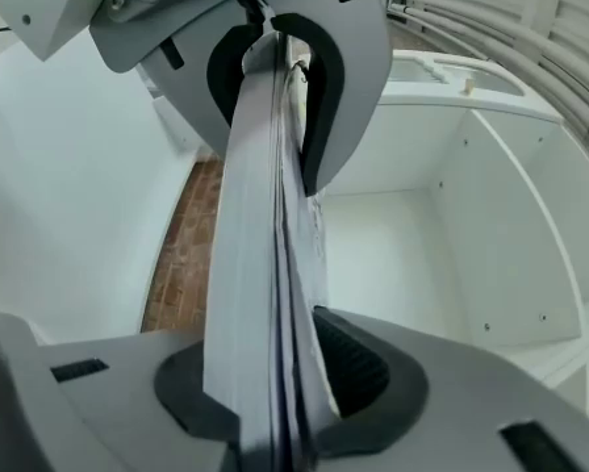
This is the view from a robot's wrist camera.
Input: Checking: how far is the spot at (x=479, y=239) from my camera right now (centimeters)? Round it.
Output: 29 centimeters.
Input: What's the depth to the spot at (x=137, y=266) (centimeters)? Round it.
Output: 48 centimeters.
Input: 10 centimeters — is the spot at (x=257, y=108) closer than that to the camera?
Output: Yes.
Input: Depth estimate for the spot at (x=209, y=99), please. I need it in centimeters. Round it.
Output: 7 centimeters.
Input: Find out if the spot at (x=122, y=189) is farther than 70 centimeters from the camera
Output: No.
